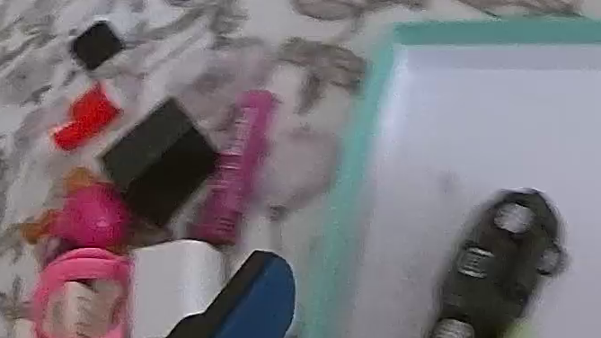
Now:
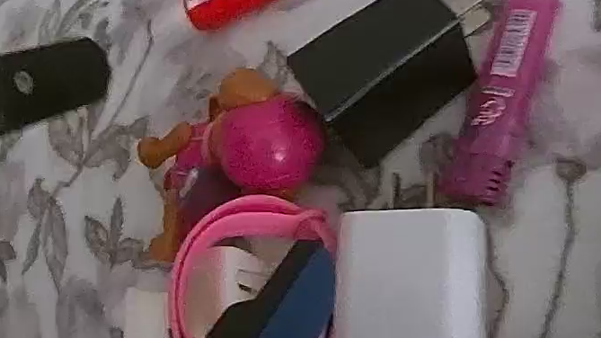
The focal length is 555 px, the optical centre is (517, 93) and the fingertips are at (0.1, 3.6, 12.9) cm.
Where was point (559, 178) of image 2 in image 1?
[270, 220]
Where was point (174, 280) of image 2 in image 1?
[41, 311]
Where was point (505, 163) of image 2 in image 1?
[233, 213]
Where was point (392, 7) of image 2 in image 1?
[156, 118]
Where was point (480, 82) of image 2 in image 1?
[220, 161]
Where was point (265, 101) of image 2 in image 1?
[90, 187]
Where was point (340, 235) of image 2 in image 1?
[131, 267]
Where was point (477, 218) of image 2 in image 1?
[214, 250]
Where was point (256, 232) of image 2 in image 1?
[90, 275]
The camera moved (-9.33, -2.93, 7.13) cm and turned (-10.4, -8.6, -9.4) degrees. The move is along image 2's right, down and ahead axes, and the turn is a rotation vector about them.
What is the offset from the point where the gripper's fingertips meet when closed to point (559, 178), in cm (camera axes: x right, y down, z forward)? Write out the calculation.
Match in image 1: (270, 220)
Lens distortion: too large to triangulate
Depth ≈ 17.6 cm
Right of the camera = (x - centre x) × depth / focal length = (559 - 517) × 17.6 / 555 = 1.3 cm
Down from the camera = (y - centre y) × depth / focal length = (178 - 93) × 17.6 / 555 = 2.7 cm
Offset = (right, down, depth) - fingertips = (1.3, 2.7, 17.6) - (0.1, 3.6, 12.9) = (1.2, -0.9, 4.7) cm
Between the fingers? no
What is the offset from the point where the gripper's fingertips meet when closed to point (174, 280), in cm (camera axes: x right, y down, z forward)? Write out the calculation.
Match in image 1: (41, 311)
Lens distortion: too large to triangulate
Depth ≈ 12.4 cm
Right of the camera ≈ -9.4 cm
Down from the camera ≈ 5.1 cm
Offset = (right, down, depth) - fingertips = (-9.4, 5.1, 12.4) - (0.1, 3.6, 12.9) = (-9.5, 1.5, -0.5) cm
Between the fingers? no
